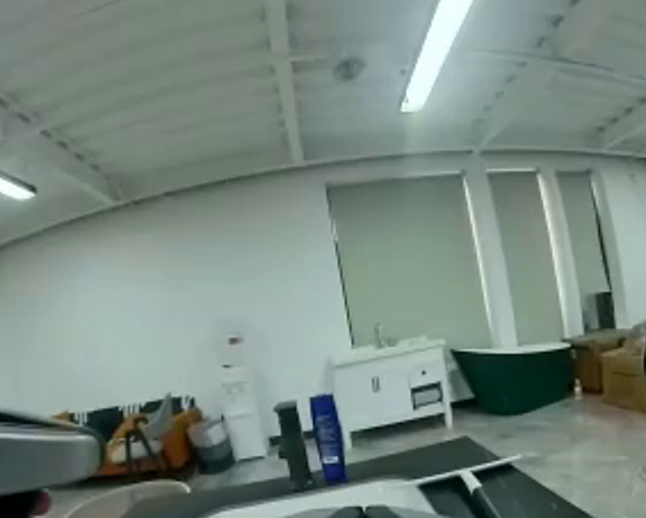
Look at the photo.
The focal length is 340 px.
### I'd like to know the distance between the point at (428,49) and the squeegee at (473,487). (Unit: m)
It comes to 2.14 m.

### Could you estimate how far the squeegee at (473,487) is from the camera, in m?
The squeegee at (473,487) sits about 0.42 m away.

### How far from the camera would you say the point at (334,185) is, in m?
Estimated at 3.57 m.

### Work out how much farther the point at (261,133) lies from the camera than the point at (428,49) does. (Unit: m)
I'd say 1.21 m.

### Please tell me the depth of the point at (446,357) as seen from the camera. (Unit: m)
It's roughly 3.16 m from the lens.

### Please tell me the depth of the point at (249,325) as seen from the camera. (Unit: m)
Roughly 3.20 m.

